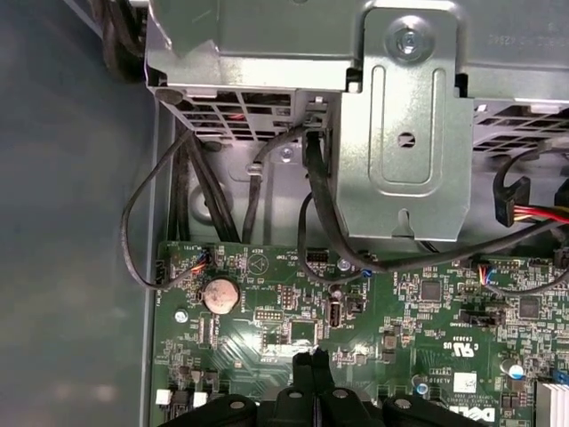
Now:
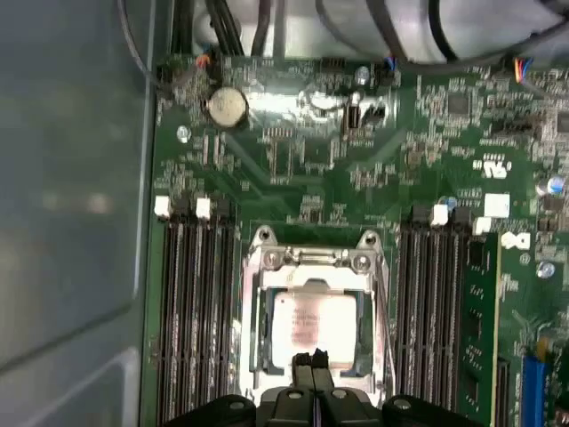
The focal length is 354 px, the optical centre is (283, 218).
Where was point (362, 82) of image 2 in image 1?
[344, 270]
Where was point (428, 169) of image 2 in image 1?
[403, 349]
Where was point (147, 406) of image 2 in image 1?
out of view
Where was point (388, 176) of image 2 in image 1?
[366, 356]
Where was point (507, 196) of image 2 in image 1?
[474, 374]
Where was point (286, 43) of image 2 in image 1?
[275, 220]
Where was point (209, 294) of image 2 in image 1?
out of view
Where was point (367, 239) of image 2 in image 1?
hidden
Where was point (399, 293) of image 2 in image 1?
out of view
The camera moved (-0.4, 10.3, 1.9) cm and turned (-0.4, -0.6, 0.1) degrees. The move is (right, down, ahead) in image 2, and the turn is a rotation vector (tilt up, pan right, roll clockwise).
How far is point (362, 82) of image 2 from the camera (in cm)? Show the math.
Same point in image 1: (344, 270)
Lens distortion: small
With the camera's turn undone = (344, 270) rotated by (0.4, 0.6, -0.1) degrees = (348, 267)
Parallax in y = 267 - 82 = 185 px
Pixels from centre = 267 - 218 = 49 px
Depth = (focal length * move down - pixels from centre * move ahead) / parallax = (354 * 10.3 - 49 * 1.9) / 185 = (3646.2 - 93.1) / 185 = 3553.1 / 185 = 19.2 cm
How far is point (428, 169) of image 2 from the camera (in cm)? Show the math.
Same point in image 1: (403, 349)
Lens distortion: small
With the camera's turn undone = (403, 349) rotated by (0.4, 0.6, -0.1) degrees = (407, 346)
Parallax in y = 346 - 169 = 177 px
Pixels from centre = 346 - 218 = 128 px
Depth = (focal length * move down - pixels from centre * move ahead) / parallax = (354 * 10.3 - 128 * 1.9) / 177 = (3646.2 - 243.2) / 177 = 3403 / 177 = 19.2 cm
